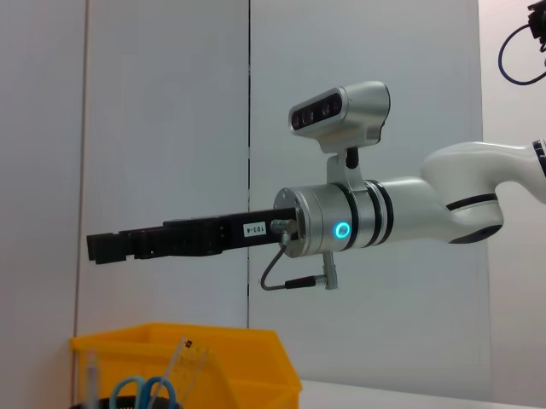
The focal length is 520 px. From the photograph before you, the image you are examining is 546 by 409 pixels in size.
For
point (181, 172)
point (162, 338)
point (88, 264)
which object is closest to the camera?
point (88, 264)

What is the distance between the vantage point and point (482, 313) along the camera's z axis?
0.793 metres

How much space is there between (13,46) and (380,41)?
58.2 centimetres

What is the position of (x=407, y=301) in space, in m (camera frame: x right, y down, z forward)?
(0.224, 0.152, 0.833)

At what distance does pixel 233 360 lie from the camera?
0.628 metres

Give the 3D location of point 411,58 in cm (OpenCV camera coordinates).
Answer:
(23.7, -24.3, 85.8)

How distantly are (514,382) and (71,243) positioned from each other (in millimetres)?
1643

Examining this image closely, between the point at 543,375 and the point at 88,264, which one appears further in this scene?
the point at 543,375

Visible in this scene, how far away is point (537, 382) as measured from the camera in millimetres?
1713

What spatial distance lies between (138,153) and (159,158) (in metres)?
0.043

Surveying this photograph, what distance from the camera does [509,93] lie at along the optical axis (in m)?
1.797

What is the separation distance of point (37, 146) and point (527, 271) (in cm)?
168.5

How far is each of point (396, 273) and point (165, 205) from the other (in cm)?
38.5

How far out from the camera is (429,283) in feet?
2.698

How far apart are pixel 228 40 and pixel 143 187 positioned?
0.348 meters

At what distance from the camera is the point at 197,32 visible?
81.3 cm

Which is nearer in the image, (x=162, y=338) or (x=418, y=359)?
(x=162, y=338)

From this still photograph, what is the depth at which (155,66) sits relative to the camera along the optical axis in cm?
71.7

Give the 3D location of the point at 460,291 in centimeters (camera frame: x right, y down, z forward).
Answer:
(29.7, 13.2, 80.6)

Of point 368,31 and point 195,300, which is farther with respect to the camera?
point 368,31

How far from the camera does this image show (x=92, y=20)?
614mm

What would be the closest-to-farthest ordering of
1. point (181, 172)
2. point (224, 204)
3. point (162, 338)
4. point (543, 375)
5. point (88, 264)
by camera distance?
point (88, 264) → point (162, 338) → point (181, 172) → point (224, 204) → point (543, 375)

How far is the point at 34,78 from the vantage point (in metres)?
0.536
